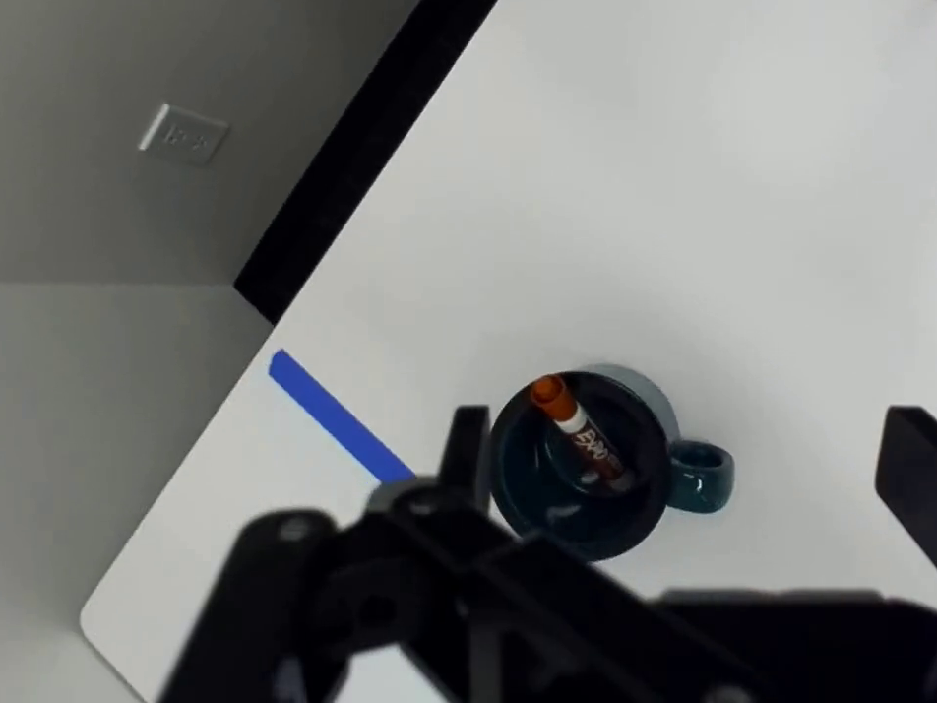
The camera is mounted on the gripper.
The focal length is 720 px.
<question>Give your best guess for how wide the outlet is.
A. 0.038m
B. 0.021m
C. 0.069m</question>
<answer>C. 0.069m</answer>
